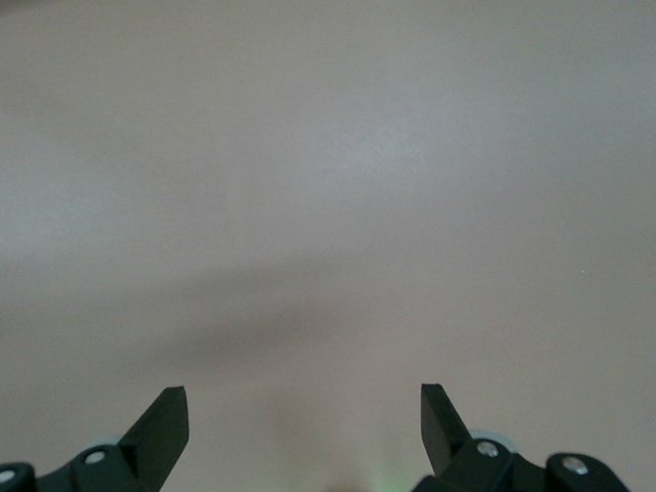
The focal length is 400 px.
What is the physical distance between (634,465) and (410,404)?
16.50 inches

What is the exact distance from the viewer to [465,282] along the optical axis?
2.176 ft

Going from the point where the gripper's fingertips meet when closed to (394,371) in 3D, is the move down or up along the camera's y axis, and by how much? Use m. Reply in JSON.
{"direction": "down", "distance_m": 0.154}

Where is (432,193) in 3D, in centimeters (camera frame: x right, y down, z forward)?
(16.5, -8.9, 64.6)

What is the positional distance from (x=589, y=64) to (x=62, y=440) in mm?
1095

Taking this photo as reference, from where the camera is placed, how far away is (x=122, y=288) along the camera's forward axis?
66.7 centimetres

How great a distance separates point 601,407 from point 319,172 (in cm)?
63.8

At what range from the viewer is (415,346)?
678 mm

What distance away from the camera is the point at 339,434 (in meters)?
0.70

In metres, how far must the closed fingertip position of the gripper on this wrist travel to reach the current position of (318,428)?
0.59

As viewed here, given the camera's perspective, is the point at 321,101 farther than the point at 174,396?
Yes

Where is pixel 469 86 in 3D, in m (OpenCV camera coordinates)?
(0.220, -0.255, 0.623)

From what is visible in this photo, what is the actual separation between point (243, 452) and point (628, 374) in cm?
68.9

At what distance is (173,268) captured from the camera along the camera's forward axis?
26.10 inches

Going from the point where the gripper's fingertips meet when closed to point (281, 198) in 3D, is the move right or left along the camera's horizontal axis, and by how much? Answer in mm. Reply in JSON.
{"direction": "left", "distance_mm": 69}

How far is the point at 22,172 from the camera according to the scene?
64.4cm

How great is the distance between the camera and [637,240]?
2.140 ft

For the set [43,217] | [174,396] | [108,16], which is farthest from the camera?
[43,217]

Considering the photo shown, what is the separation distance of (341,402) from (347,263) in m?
0.25

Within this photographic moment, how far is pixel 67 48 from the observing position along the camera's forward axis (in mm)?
620

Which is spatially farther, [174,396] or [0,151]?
[0,151]

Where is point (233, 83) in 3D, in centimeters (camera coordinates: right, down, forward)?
(-15.4, -26.0, 62.5)

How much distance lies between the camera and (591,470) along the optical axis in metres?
0.09

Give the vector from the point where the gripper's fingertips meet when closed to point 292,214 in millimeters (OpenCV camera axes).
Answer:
(-51, -114, 487)

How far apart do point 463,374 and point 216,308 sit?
1.441ft

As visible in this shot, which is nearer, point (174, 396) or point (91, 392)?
point (174, 396)

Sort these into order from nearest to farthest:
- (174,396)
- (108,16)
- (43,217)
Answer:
(174,396) < (108,16) < (43,217)
